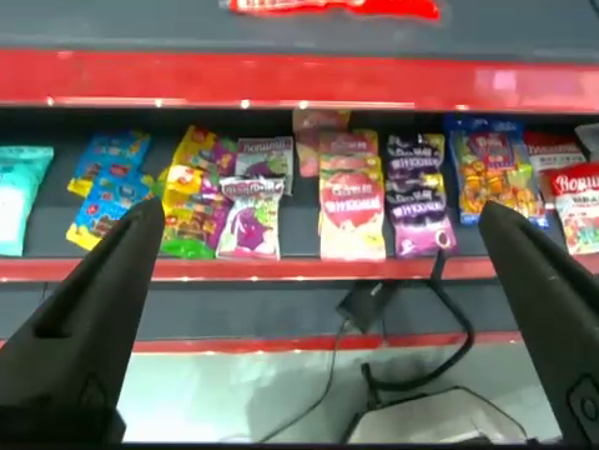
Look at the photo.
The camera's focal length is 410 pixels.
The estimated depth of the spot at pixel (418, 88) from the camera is 34.3 centimetres.
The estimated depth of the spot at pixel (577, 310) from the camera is 8.6 centimetres.
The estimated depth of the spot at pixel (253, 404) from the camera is 104.9 centimetres.
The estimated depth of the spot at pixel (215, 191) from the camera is 72.9 centimetres.
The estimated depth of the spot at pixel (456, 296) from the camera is 110.8 centimetres.
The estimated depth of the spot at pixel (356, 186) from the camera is 72.2 centimetres.
